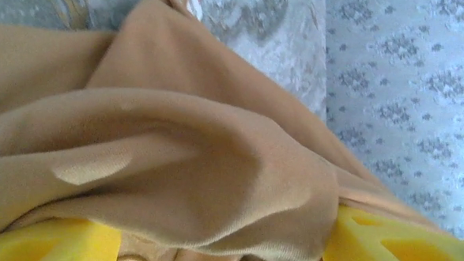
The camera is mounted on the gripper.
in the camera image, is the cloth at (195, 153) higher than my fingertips yes
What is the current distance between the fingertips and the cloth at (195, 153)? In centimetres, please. 2.8 centimetres
